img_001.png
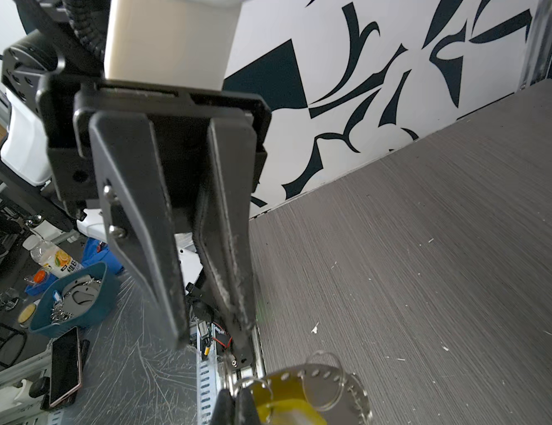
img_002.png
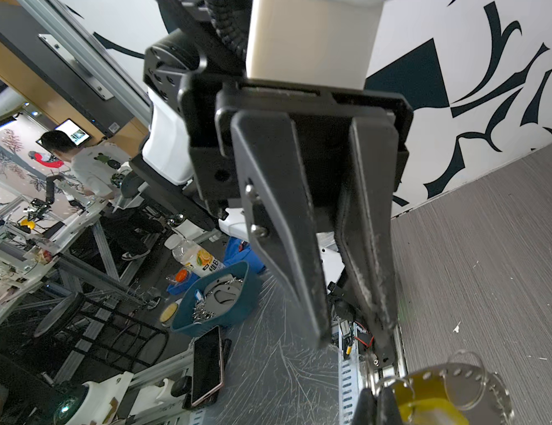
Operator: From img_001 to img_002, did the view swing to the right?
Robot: No
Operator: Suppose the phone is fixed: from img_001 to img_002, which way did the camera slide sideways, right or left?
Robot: Left
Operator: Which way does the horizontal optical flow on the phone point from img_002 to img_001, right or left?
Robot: Left
